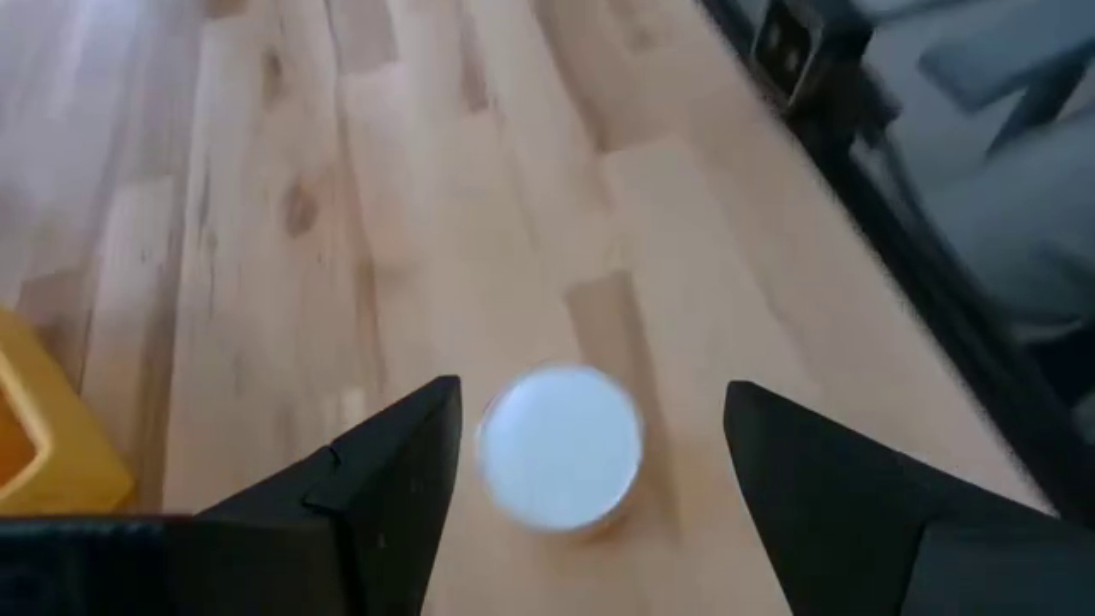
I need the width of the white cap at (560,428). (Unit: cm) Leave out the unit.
4
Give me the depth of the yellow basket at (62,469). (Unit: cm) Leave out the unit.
18
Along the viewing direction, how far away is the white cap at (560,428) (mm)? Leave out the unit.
149
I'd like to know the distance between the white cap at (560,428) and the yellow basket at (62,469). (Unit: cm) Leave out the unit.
17
